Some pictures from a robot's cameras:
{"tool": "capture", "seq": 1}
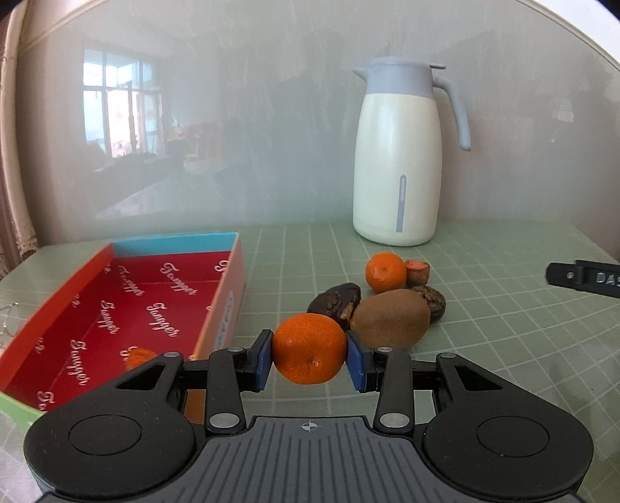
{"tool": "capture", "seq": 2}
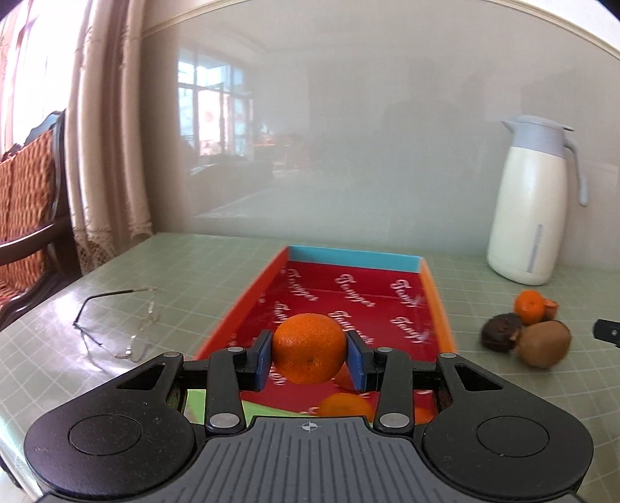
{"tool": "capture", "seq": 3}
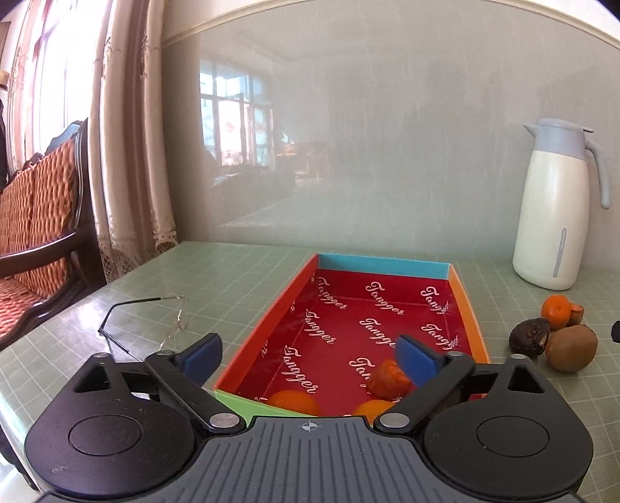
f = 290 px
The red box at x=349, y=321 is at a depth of thirty centimetres.
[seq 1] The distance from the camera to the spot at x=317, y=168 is forty-six centimetres.
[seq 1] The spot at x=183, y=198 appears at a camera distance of forty-seven centimetres.
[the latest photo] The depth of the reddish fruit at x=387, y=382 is twenty centimetres.
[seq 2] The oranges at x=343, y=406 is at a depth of sixteen centimetres.
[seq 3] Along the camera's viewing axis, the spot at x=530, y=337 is twenty-one centimetres out.
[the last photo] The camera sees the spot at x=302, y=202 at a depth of fifty-five centimetres.
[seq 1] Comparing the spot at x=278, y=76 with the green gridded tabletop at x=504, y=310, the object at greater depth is the spot at x=278, y=76.
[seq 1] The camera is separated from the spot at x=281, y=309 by twenty-seven centimetres.
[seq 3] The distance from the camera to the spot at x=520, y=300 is thirty-two centimetres.
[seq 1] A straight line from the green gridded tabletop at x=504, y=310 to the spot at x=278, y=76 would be forty-five centimetres long.
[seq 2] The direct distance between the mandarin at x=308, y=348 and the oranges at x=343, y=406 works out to seven centimetres.
